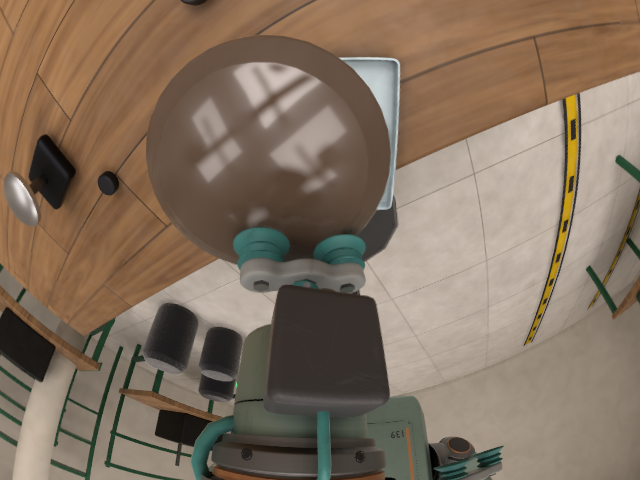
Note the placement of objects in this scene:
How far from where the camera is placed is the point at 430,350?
105.95 inches

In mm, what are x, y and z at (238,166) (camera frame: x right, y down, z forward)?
(-38, -34, 112)

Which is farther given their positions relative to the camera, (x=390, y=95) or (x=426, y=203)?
(x=426, y=203)

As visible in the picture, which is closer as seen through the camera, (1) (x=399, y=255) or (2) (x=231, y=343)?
(1) (x=399, y=255)

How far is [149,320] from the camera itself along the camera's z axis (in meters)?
2.264

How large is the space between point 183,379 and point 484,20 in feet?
17.115

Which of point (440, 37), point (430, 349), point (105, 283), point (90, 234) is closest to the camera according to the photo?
point (440, 37)

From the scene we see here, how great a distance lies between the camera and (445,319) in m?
2.197

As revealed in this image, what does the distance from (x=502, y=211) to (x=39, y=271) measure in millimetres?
2307

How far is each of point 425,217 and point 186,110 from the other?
4.795 ft

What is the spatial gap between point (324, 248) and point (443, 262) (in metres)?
1.738

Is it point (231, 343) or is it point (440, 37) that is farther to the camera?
point (231, 343)

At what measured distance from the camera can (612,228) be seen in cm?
142.6

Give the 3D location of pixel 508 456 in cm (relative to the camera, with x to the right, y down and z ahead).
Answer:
(300.1, 344.6, 225.6)

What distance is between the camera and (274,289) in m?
0.137

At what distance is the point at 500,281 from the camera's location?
1.841 metres

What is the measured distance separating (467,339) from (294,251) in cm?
323.5

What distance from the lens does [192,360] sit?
116.27 inches

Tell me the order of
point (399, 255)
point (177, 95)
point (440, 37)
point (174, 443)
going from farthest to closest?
point (174, 443) → point (399, 255) → point (440, 37) → point (177, 95)

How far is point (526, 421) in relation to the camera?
2.479 metres

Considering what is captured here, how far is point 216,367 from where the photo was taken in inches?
75.55

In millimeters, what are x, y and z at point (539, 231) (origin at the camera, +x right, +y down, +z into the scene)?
(1669, -65, 1464)

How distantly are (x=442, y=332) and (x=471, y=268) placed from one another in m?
1.024
